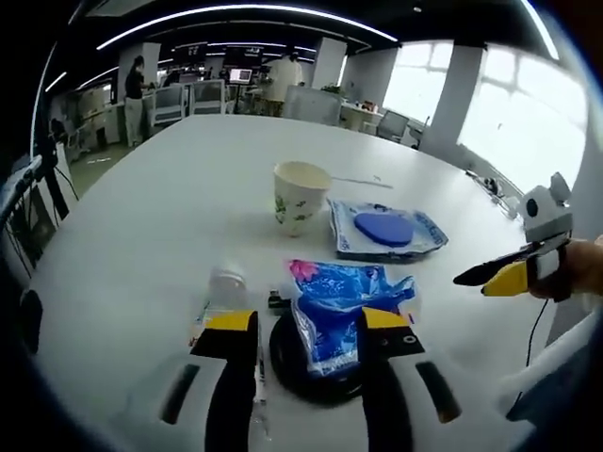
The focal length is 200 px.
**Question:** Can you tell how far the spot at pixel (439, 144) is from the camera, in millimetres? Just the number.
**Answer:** 2257

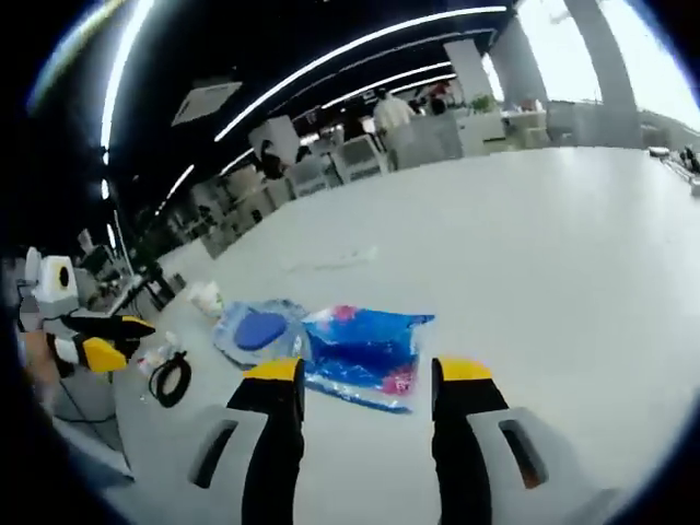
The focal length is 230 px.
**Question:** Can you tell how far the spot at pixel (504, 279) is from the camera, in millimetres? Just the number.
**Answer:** 234

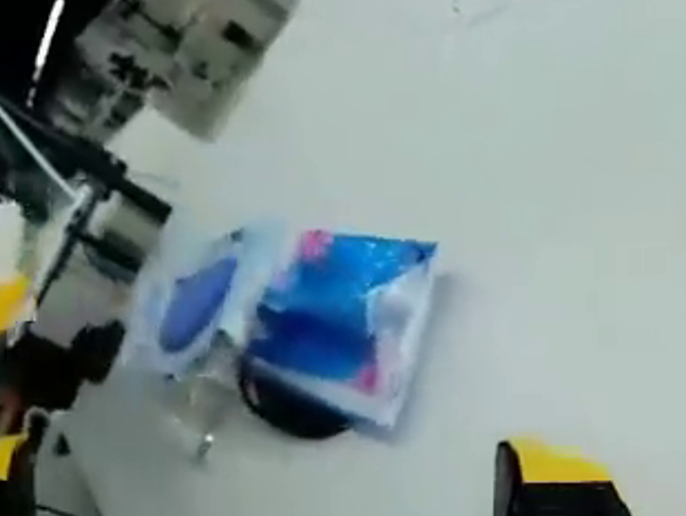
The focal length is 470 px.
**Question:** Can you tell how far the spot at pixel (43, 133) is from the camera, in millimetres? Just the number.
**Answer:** 668

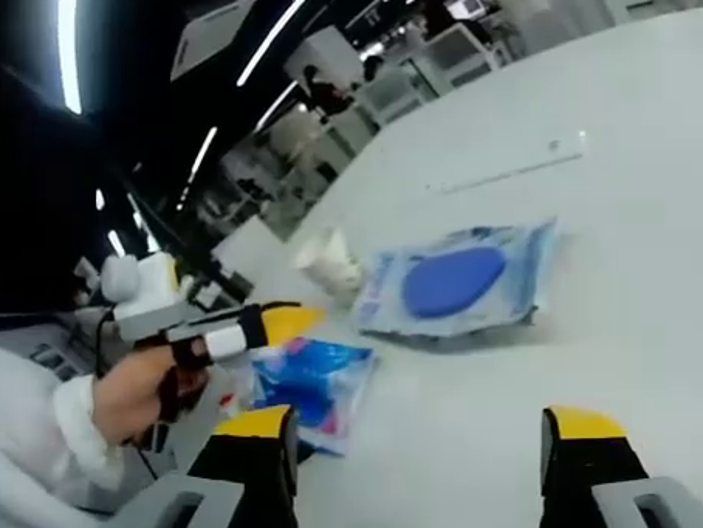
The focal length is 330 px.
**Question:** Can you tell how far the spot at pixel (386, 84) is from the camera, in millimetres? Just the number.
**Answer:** 2691

